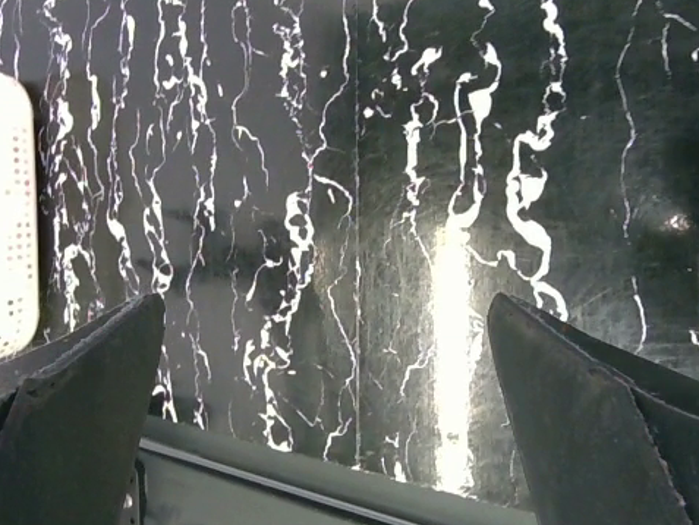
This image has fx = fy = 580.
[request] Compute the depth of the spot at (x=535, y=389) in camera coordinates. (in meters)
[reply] The range from the camera to the spot at (x=535, y=389) is 0.120 m.
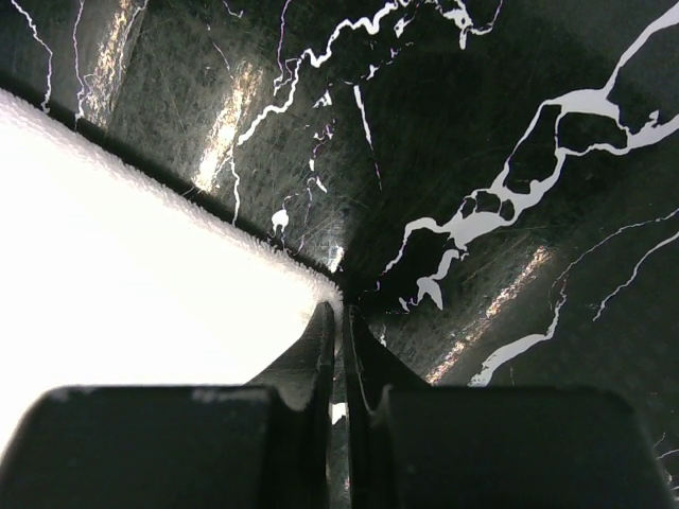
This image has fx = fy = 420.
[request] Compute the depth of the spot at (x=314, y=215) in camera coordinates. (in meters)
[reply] The range from the camera to the spot at (x=314, y=215) is 0.141 m.
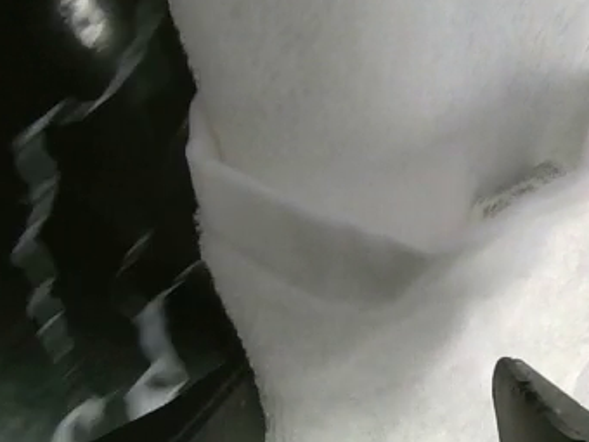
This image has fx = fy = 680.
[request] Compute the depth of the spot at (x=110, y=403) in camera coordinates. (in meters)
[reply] The range from the camera to the spot at (x=110, y=403) is 0.145 m.
